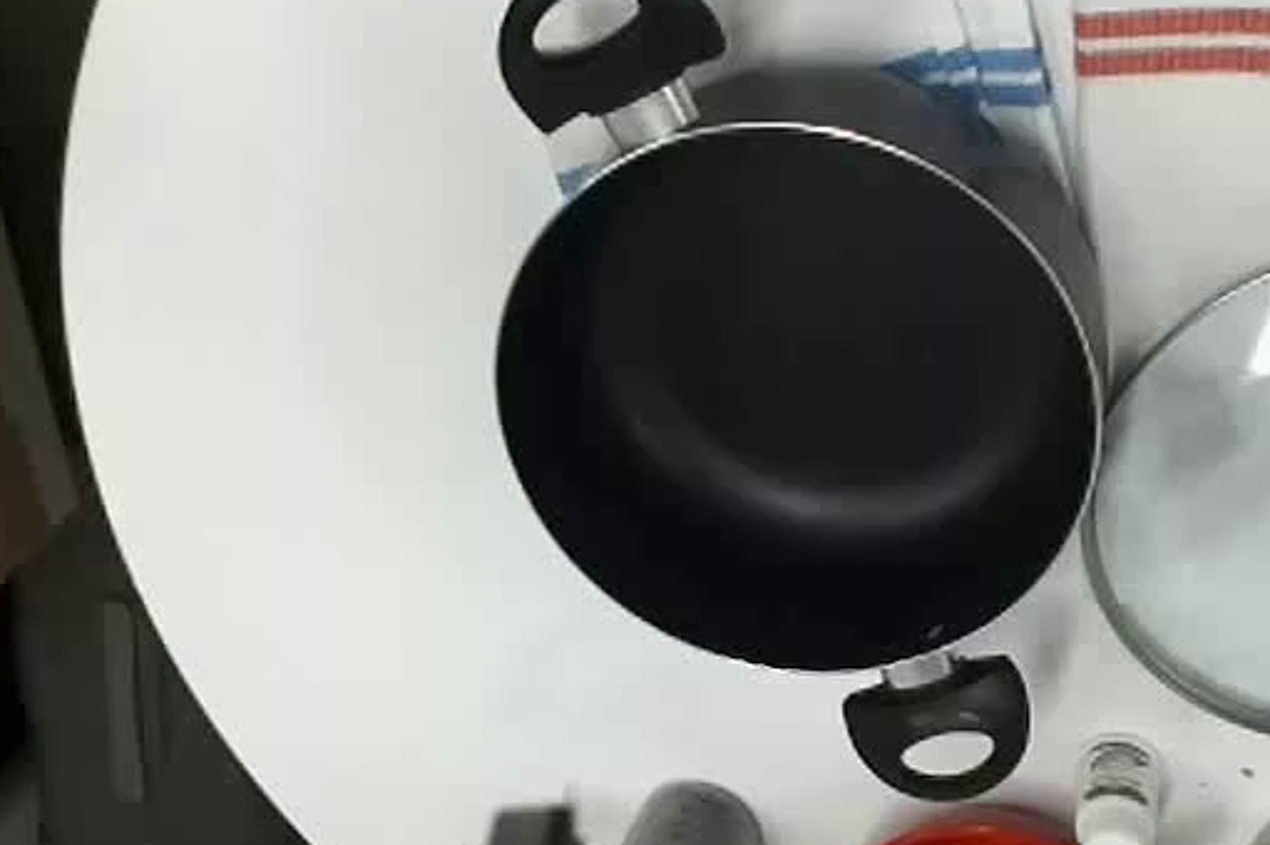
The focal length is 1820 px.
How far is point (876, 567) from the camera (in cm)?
83.9
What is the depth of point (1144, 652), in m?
0.88
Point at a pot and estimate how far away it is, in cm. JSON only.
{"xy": [804, 381], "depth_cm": 83.2}
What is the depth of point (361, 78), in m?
0.80
